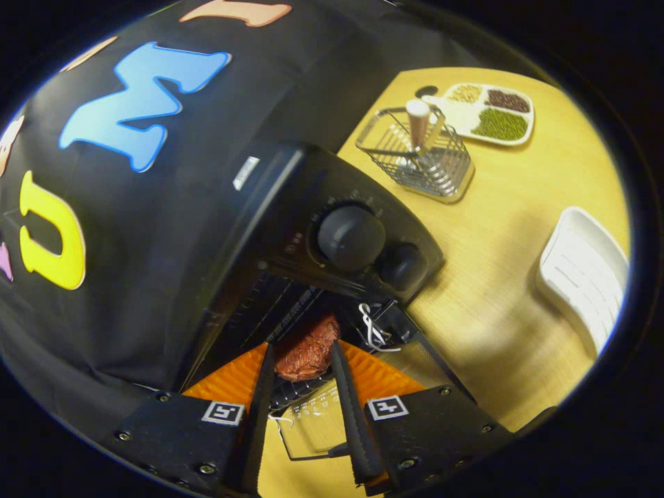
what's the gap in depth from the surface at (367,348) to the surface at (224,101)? 0.120 metres
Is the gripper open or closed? Partly open, around a brown patty-like item
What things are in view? A black toaster oven with dials, a brown patty-like item, a wire basket, a divided white tray of small bits, another white tray, colourful letters on black cloth, and a light wooden table.
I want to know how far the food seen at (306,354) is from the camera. 0.188 metres
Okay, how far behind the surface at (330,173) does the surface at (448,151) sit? 0.099 metres
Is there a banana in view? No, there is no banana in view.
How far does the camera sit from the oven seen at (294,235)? 0.110 metres
